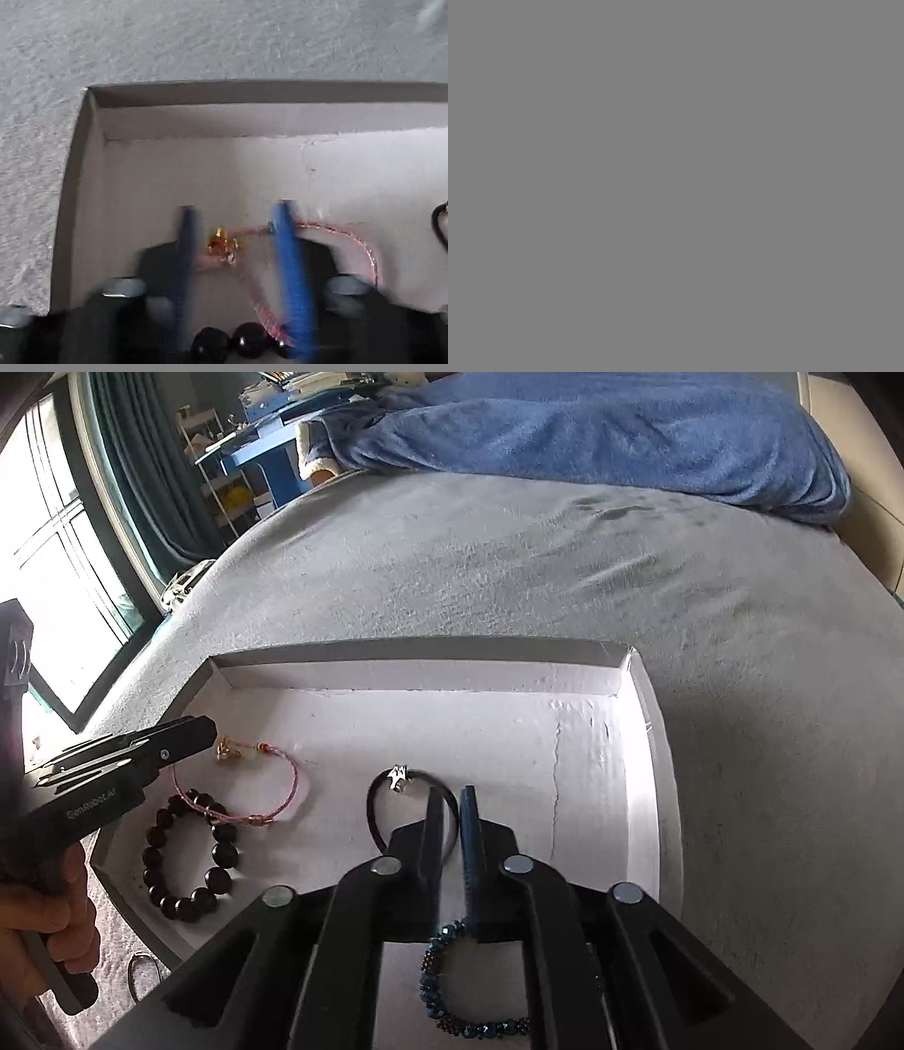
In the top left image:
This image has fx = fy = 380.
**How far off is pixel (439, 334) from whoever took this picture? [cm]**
Relative to the camera, pixel (439, 334) sits at a depth of 6.7 centimeters.

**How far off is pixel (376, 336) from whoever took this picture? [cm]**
Relative to the camera, pixel (376, 336) sits at a depth of 6.7 centimeters.

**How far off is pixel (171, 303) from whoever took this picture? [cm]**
Relative to the camera, pixel (171, 303) sits at a depth of 8.7 centimeters.

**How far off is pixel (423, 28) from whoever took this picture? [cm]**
Relative to the camera, pixel (423, 28) sits at a depth of 29.2 centimeters.

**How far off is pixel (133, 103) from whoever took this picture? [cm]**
Relative to the camera, pixel (133, 103) sits at a depth of 16.0 centimeters.

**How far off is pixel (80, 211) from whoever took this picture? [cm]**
Relative to the camera, pixel (80, 211) sits at a depth of 13.5 centimeters.

